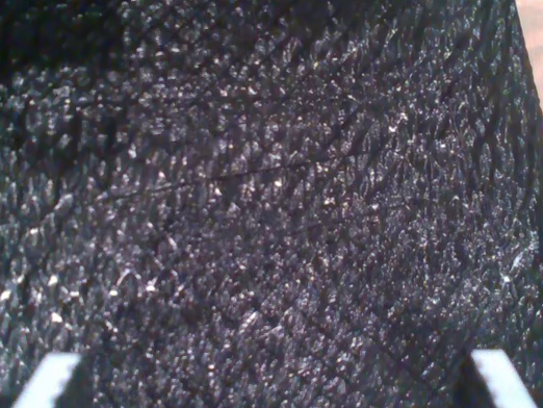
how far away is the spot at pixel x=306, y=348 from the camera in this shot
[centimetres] About 22.7 cm from the camera.
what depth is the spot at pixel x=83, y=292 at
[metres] The depth is 0.218 m.
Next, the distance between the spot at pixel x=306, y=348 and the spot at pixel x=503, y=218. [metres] Somewhere around 0.100 m.
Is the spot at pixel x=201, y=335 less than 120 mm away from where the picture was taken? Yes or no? no
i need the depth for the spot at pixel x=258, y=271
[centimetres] Its depth is about 23.2 cm.
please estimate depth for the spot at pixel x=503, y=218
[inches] Around 10.2 in.
